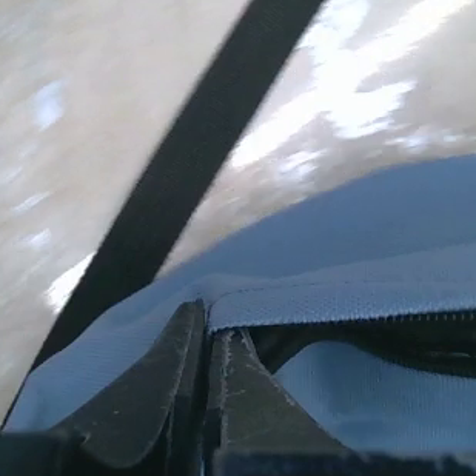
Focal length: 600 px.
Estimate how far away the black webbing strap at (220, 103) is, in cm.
23.4
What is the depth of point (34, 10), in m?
0.231
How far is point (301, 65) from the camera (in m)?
0.237
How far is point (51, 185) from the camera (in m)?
0.232
